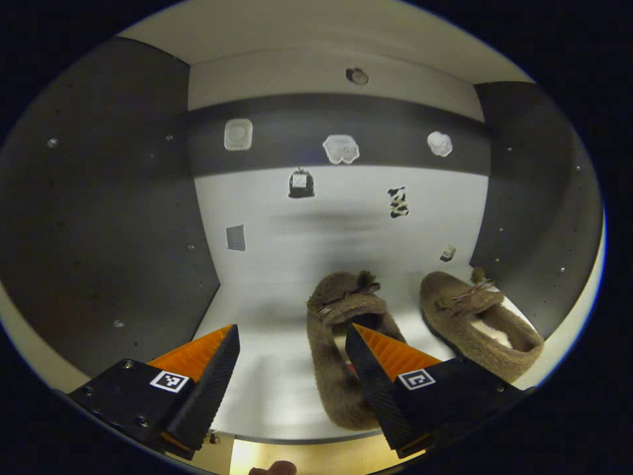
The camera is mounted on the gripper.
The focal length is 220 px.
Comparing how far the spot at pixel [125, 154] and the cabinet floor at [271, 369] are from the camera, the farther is the cabinet floor at [271, 369].
